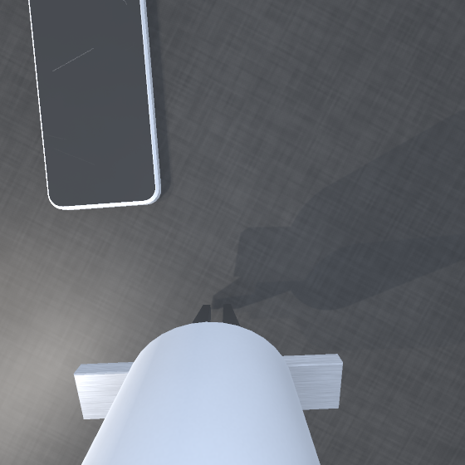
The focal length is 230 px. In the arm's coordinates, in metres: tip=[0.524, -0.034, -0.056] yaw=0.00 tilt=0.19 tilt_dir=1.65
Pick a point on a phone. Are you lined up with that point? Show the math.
Phone: at (95, 102)
Going straight down, the gripper lands at: (217, 307)
Gap right in the image ≈ -0.076 m
Gap up in the image ≈ 0.141 m
Image right, in the arm's axes = (cos(yaw), sin(yaw)) = (cos(0.00), sin(0.00)) = (1.000, 0.000)
Image up, in the arm's axes = (-sin(yaw), cos(yaw)) = (0.000, 1.000)
Move = gap right · image right + gap up · image up = -0.076 · (1.000, 0.000) + 0.141 · (0.000, 1.000) = (-0.076, 0.141) m
Goal = tip + move = (0.524, -0.034) + (-0.076, 0.141) = (0.448, 0.107) m
Length of the move = √((-0.076)² + 0.141²) = 0.160 m
Lined up (within 0.02 m)? 0.160 ≥ 0.02, so no
